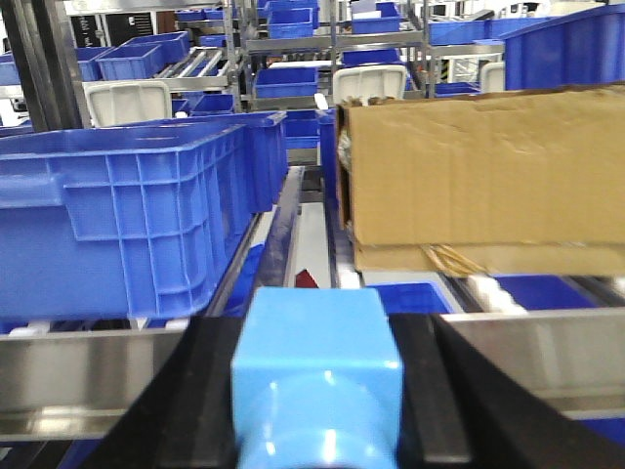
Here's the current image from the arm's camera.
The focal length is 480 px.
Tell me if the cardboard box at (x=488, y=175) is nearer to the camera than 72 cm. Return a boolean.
true
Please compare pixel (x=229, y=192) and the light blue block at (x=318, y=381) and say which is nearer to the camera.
the light blue block at (x=318, y=381)
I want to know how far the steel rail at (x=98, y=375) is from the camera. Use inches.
16.5 in
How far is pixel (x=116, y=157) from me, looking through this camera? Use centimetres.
42.7 cm
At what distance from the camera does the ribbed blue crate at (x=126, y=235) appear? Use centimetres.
45.5 cm
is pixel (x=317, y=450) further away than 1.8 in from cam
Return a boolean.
true
